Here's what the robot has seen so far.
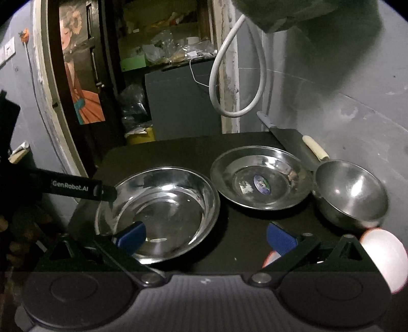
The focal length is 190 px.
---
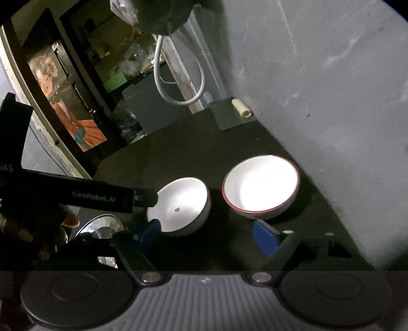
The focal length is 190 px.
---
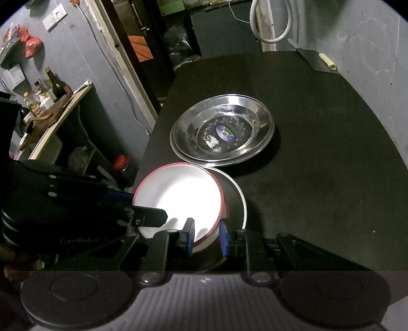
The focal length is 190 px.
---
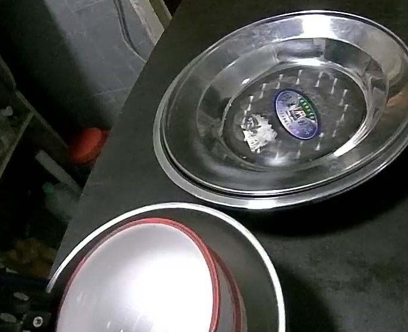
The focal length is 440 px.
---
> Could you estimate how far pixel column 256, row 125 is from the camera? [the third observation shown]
About 28.8 centimeters
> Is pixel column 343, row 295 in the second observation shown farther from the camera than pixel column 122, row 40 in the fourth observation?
No
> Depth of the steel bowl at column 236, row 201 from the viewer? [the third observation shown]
About 17.2 centimeters
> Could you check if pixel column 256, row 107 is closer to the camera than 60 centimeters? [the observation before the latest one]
Yes
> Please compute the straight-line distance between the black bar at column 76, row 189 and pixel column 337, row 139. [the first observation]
About 40.2 centimeters
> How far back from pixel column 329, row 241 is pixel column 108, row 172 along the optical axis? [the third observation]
About 111.6 centimeters
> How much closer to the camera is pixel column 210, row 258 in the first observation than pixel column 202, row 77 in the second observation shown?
41.8 centimeters
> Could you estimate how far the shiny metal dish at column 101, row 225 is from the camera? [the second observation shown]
About 27.1 centimeters
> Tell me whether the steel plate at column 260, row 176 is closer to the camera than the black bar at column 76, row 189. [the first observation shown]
No
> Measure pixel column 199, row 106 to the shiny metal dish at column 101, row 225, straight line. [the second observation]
About 64.2 centimeters
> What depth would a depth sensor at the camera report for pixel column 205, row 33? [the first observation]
About 137.0 centimeters
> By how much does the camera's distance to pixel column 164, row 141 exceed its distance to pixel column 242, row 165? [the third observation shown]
About 7.7 centimeters
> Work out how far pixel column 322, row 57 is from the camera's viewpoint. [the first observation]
About 26.1 centimeters
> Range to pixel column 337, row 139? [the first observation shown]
About 28.4 centimeters
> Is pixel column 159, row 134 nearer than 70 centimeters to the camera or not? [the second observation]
Yes
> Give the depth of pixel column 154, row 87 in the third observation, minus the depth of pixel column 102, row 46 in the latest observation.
56.8 centimeters
